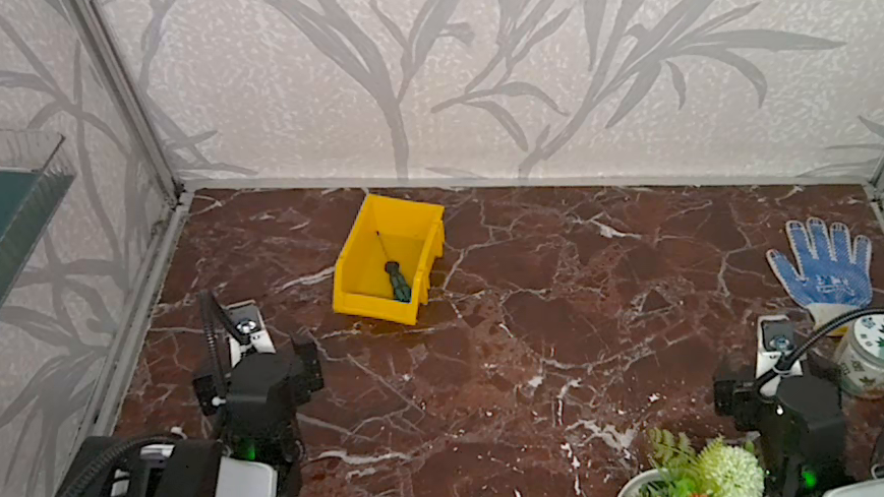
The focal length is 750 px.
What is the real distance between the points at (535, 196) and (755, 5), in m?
0.430
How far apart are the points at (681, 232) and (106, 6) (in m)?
0.892
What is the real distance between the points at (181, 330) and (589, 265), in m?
0.599
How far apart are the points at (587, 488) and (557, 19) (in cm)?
63.0
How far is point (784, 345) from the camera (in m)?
0.798
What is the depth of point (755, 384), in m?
0.824
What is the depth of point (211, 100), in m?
1.144
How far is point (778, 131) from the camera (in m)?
1.218
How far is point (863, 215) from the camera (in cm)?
121.6
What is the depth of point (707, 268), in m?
1.134
